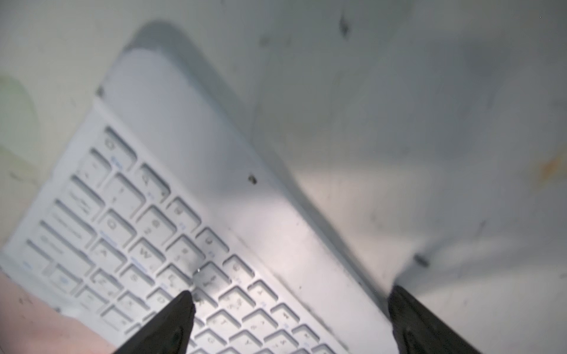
Guess how far the spot at pixel <351, 342> is from the lens. (in cm) Just the number.
Answer:
10.3
Guess how far the spot at pixel <92, 178> is from the lens. (in cm) Just the number.
Answer:
8.1
Guess how far the spot at pixel <171, 297> is from the lens. (in cm) Just the number.
Answer:
10.2
Guess how far the spot at pixel <208, 102> is from the lens. (in cm) Just the number.
Answer:
6.8
Guess how far the spot at pixel <195, 102> is from the lens. (in cm) Just the number.
Answer:
6.8
Guess how far the spot at pixel <52, 148> is from the lens. (in cm) Just the number.
Answer:
8.3
What's the as-the-crow-flies distance from the spot at pixel <351, 342> to the spot at pixel <195, 102>, in cm? Just the number.
Answer:
12.6
How far would I have to move to get from the spot at pixel <314, 94> to the spot at pixel <208, 102> in a straight line, in cm? Just the number.
Answer:
3.6
